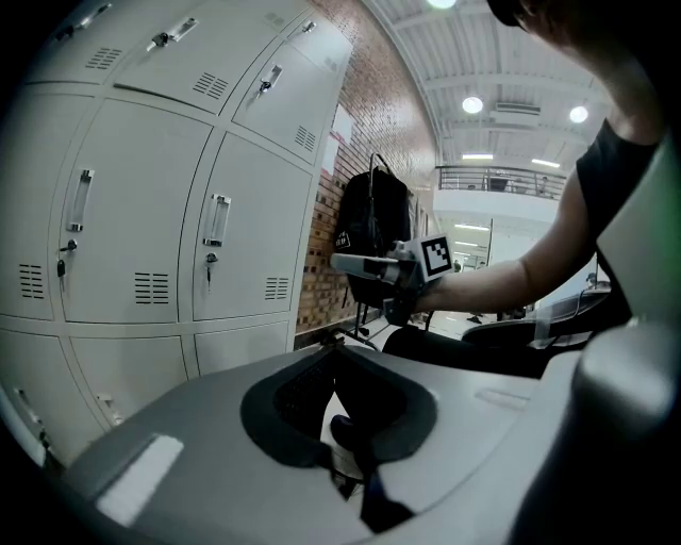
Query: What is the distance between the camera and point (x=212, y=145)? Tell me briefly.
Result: Relative to the camera, point (x=212, y=145) sits at a depth of 23.7 cm.
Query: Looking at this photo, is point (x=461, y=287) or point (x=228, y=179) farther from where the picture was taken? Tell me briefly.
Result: Of point (x=461, y=287) and point (x=228, y=179), the one sitting further away is point (x=228, y=179).
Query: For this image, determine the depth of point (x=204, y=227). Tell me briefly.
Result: The camera is separated from point (x=204, y=227) by 27.2 cm.
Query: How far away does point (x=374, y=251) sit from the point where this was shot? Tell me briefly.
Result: Measured from the camera, point (x=374, y=251) is 83.3 cm away.
